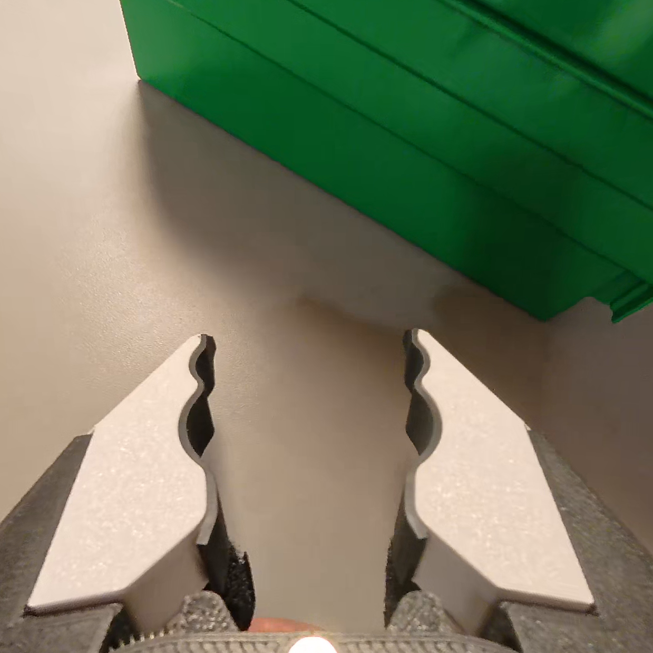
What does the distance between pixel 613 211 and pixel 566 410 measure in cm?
9.3

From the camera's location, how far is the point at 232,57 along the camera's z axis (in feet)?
0.699

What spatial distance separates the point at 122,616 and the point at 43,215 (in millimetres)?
190

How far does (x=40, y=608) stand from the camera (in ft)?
0.176

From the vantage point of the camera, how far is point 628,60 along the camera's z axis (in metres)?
0.138

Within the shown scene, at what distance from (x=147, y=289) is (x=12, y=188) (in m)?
0.078

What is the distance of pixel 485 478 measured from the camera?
3.05 inches

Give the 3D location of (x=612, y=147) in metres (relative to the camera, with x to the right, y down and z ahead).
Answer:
(0.094, -0.057, 0.152)

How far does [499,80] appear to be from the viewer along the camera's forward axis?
0.520 ft

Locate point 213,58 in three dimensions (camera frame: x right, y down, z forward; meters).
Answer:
(-0.055, -0.125, 0.220)

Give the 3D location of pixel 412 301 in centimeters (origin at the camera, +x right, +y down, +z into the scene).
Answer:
(4.3, -1.0, 22.0)

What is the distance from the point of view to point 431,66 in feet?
0.550

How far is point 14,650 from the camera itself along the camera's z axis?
4.9 centimetres

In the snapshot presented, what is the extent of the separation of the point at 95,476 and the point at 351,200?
191 mm

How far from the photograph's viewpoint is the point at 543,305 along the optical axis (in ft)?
0.703

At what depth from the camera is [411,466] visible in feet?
0.558
